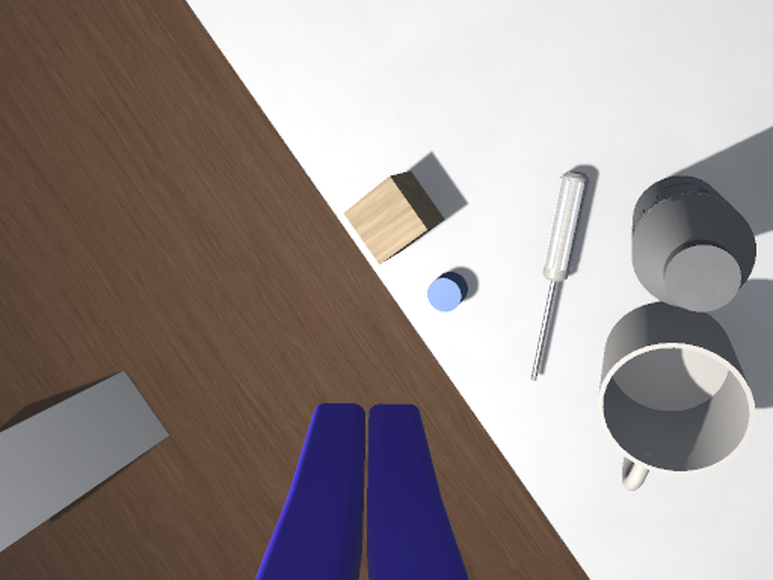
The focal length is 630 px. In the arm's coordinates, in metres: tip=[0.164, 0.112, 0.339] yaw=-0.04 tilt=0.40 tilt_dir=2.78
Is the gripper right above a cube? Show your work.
Cube: at (393, 215)
Spot straight below the gripper: (563, 200)
Offset right in the picture: about -0.117 m
Offset up in the picture: about -0.014 m
Picture right, in the arm's axes = (cos(yaw), sin(yaw)) = (cos(-0.04), sin(-0.04)) = (0.999, -0.040)
Picture up, in the arm's axes = (-sin(yaw), cos(yaw)) = (0.040, 0.999)
Move = offset right * picture right + offset up * picture up = -0.117 * (0.999, -0.040) + (-0.014) * (0.040, 0.999) = (-0.117, -0.009) m
New position = tip + move = (0.164, 0.112) + (-0.117, -0.009) = (0.047, 0.103) m
Distance to move = sqrt((-0.117)^2 + (-0.009)^2) = 0.117 m
Lined up (within 0.02 m)? 0.117 >= 0.02, so no
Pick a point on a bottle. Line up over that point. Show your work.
Bottle: at (692, 233)
Spot straight below the gripper: (563, 200)
Offset right in the picture: about 0.072 m
Offset up in the picture: about 0.006 m, ignoring height (the point only appears below the landing spot because of the viewpoint)
Picture right, in the arm's axes = (cos(yaw), sin(yaw)) = (cos(-0.04), sin(-0.04)) = (0.999, -0.040)
Picture up, in the arm's axes = (-sin(yaw), cos(yaw)) = (0.040, 0.999)
Move = offset right * picture right + offset up * picture up = 0.072 * (0.999, -0.040) + 0.006 * (0.040, 0.999) = (0.072, 0.003) m
New position = tip + move = (0.164, 0.112) + (0.072, 0.003) = (0.236, 0.115) m
Distance to move = sqrt(0.072^2 + 0.003^2) = 0.072 m
Lined up before moving (within 0.02 m)? 0.072 >= 0.02, so no
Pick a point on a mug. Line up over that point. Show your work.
Mug: at (672, 393)
Spot straight below the gripper: (563, 200)
Offset right in the picture: about 0.089 m
Offset up in the picture: about -0.138 m
Picture right, in the arm's axes = (cos(yaw), sin(yaw)) = (cos(-0.04), sin(-0.04)) = (0.999, -0.040)
Picture up, in the arm's axes = (-sin(yaw), cos(yaw)) = (0.040, 0.999)
Move = offset right * picture right + offset up * picture up = 0.089 * (0.999, -0.040) + (-0.138) * (0.040, 0.999) = (0.083, -0.141) m
New position = tip + move = (0.164, 0.112) + (0.083, -0.141) = (0.247, -0.029) m
Distance to move = sqrt(0.083^2 + (-0.141)^2) = 0.164 m
Lined up before moving (within 0.02 m)? 0.164 >= 0.02, so no
